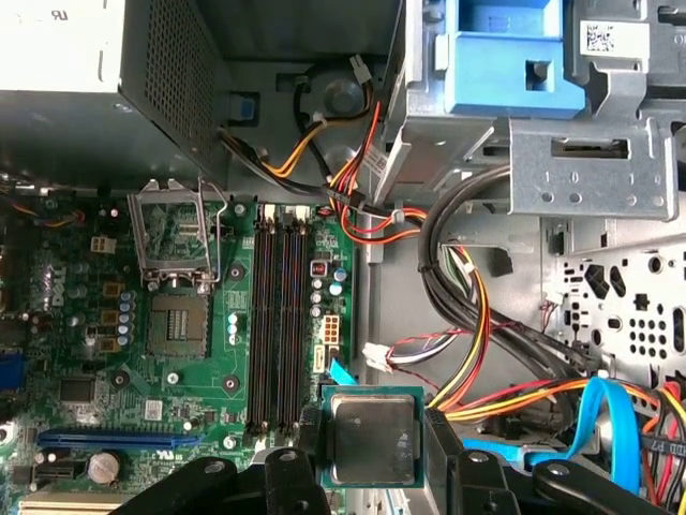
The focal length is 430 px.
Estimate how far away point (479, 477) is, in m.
0.099
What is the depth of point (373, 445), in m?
0.154
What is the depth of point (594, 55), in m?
0.153
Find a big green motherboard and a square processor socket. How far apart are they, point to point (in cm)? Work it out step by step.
Big green motherboard: pixel (136, 365), depth ≈ 28.3 cm
Square processor socket: pixel (372, 426), depth ≈ 15.4 cm
Gap across the image ≈ 15.0 cm
Depth gap = 28.3 − 15.4 = 12.9 cm
Straight-line distance = √(gap across the image² + depth gap²) = √(15.0² + 12.9²) = 19.8 cm
